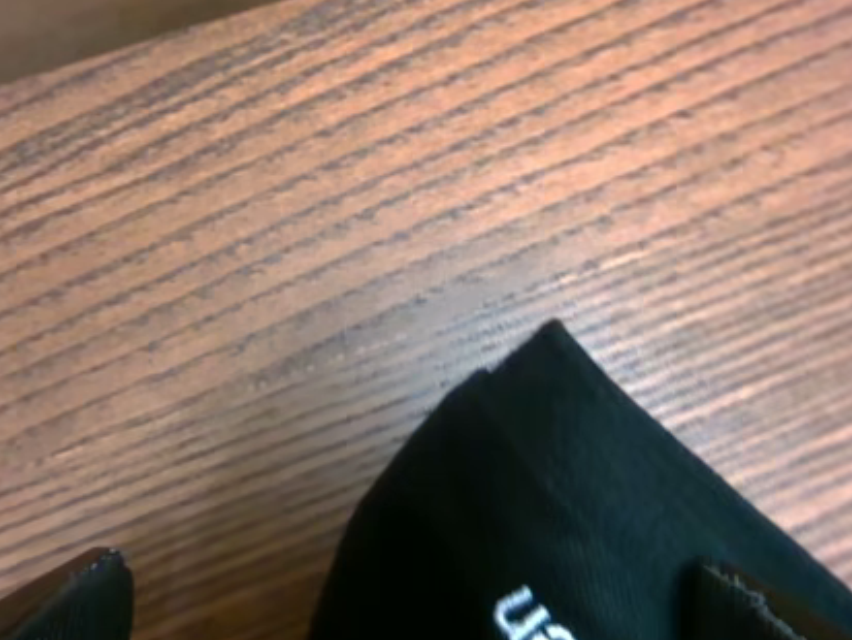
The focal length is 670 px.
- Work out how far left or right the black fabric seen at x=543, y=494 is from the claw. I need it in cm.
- From here, 1.9 centimetres right.
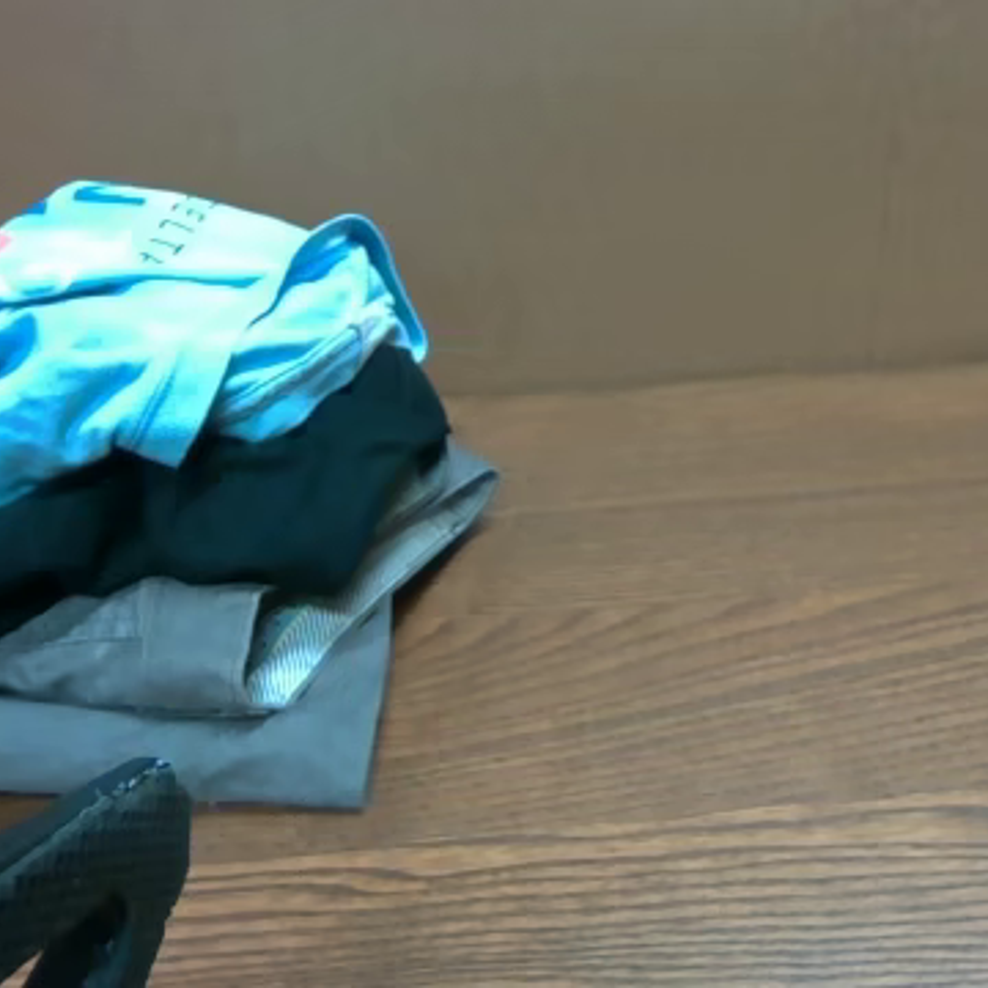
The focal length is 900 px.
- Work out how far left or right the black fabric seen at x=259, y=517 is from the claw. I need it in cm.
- From here, 12.9 centimetres left.
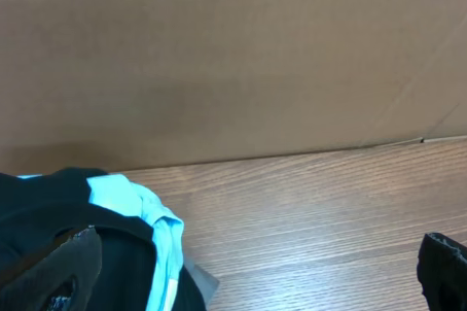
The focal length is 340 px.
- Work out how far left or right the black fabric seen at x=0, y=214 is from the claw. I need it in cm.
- From here, 19.9 centimetres left.
